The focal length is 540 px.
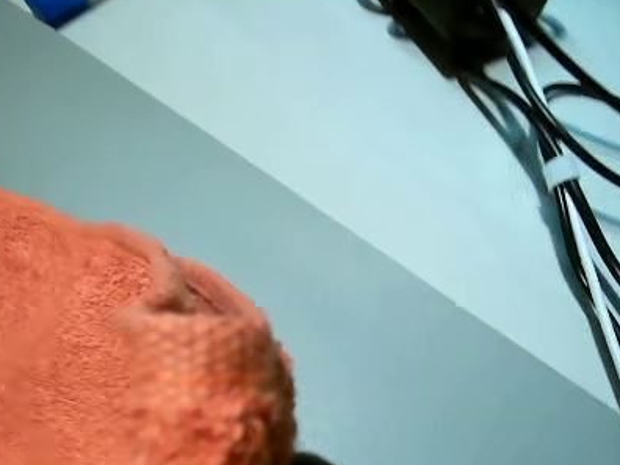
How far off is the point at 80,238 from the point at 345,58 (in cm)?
16.5

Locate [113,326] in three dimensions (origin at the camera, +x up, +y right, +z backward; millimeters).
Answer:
(-35, -74, -201)

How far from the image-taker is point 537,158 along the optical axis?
263 mm

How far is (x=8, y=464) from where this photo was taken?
0.586ft

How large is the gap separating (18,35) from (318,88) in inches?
6.69

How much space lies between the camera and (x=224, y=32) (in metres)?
0.317

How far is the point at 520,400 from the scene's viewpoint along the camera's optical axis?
7.70 inches

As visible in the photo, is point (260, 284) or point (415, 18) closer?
point (260, 284)

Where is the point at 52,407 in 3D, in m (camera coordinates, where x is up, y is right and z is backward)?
(-0.063, -0.093, -0.189)

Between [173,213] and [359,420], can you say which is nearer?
[359,420]

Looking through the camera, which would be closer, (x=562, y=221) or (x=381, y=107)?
(x=562, y=221)

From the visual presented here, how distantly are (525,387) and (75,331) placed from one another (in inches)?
6.72

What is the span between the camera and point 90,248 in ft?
0.728

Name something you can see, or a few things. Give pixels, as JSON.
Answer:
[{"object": "blanket", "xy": [210, 439]}]

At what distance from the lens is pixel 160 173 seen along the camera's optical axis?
262mm

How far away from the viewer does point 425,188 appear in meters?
0.254

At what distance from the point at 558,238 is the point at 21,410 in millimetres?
225

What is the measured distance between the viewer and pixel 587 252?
21.2cm
